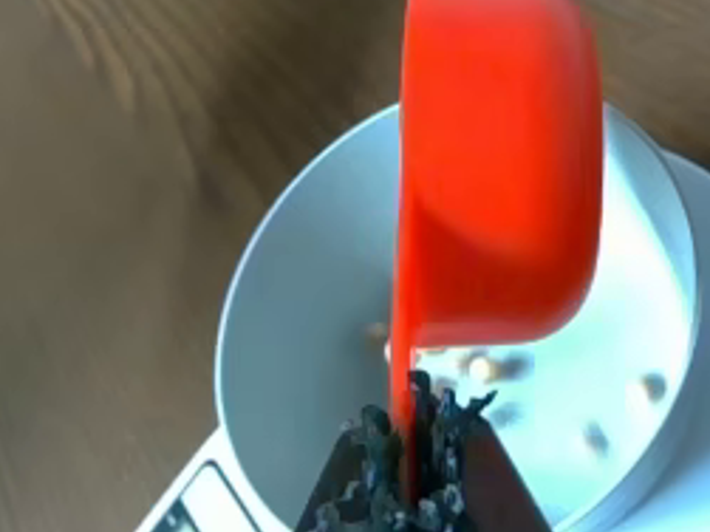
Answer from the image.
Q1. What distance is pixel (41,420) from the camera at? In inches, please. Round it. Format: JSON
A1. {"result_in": 15}

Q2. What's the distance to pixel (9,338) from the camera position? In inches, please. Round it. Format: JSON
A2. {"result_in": 17}

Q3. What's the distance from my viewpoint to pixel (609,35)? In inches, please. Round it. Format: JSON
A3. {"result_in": 13}

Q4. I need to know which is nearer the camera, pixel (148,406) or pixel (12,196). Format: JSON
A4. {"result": "pixel (148,406)"}

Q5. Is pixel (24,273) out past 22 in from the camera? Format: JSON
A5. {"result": false}

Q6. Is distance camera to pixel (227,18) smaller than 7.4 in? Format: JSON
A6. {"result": false}

